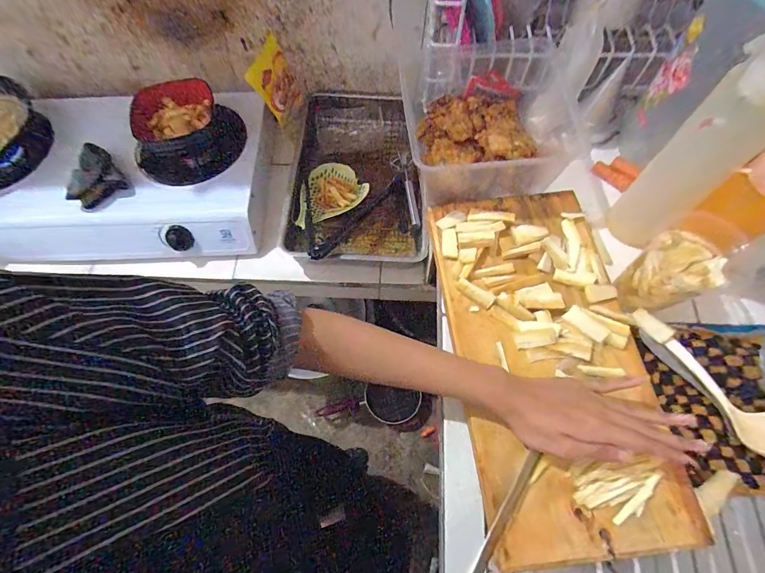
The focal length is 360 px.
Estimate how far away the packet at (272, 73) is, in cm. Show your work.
Edge pixels: (269, 33), (283, 126)
True size ~ 19.2 cm
Apparent size = sqrt((283 - 269)**2 + (126 - 33)**2) = 94 px
Depth = focal length * true size / apparent size = 360 * 19.2 / 94 = 73.5 cm
